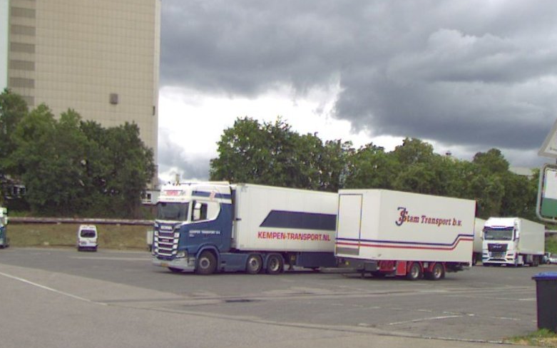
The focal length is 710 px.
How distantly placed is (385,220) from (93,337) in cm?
2388

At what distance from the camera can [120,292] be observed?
19.6 metres

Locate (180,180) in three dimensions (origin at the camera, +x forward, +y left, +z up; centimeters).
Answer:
(3046, 428, -28)

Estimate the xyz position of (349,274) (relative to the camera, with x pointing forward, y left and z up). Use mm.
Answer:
(32518, -3203, -4442)

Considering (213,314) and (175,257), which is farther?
(175,257)

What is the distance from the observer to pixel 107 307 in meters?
14.6

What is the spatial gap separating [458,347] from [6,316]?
25.7ft

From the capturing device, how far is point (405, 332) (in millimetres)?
11364

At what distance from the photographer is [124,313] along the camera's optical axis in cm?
1344

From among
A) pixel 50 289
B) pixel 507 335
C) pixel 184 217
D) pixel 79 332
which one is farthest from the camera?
pixel 184 217

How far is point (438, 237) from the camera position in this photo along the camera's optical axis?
114 ft

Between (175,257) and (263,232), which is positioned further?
(263,232)

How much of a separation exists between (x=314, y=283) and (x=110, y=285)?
8379mm

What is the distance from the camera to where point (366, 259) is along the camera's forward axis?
107 ft

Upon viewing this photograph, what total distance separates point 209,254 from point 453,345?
20721 millimetres

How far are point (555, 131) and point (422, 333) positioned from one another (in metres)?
3.87

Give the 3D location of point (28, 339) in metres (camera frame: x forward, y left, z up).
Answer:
(9.19, 3.39, -2.14)

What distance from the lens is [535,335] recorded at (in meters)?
11.4

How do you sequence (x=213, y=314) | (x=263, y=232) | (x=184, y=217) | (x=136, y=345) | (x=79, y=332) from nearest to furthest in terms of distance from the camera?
(x=136, y=345) < (x=79, y=332) < (x=213, y=314) < (x=184, y=217) < (x=263, y=232)

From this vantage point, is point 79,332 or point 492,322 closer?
point 79,332

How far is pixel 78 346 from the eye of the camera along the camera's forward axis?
872 cm

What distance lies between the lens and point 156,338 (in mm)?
9634

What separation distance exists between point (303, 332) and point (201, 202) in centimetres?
1910
